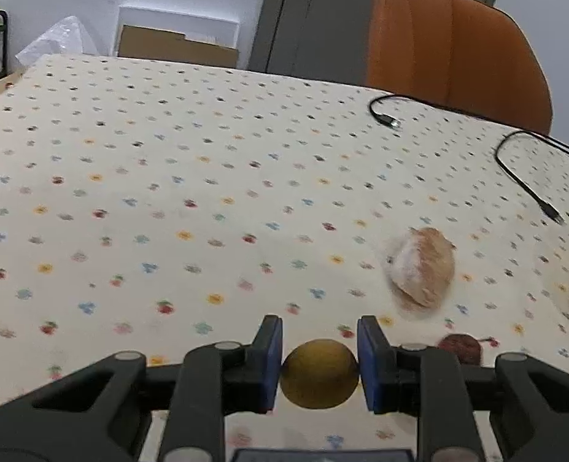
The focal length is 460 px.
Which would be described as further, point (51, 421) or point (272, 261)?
point (272, 261)

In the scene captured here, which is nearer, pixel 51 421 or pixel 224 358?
pixel 51 421

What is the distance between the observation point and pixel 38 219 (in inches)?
9.30

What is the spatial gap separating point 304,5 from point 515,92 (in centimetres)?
103.6

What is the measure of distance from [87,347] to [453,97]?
73.8 centimetres

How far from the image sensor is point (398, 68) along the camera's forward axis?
0.585 metres

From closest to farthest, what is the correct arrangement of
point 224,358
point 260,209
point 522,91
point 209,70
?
1. point 224,358
2. point 260,209
3. point 209,70
4. point 522,91

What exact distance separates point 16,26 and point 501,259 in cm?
184.2

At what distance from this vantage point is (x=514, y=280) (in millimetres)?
287

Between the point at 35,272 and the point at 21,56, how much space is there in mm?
1484

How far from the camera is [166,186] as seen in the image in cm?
29.1

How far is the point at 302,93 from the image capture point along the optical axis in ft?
1.581

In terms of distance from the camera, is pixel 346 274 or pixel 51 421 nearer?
pixel 51 421

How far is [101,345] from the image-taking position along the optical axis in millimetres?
185

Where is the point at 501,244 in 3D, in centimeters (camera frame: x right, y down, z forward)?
(16.5, 1.1, 32.1)

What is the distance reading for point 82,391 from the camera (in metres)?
0.085

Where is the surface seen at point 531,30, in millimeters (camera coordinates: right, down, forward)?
(864, -710, 1332)

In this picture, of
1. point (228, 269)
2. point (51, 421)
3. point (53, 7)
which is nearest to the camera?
point (51, 421)

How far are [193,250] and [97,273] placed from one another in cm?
5.6

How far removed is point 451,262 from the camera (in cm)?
28.0

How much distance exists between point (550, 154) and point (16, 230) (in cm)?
62.6

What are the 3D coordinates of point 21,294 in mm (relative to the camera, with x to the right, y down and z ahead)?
(-127, 31, 192)

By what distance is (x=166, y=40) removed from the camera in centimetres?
150.5
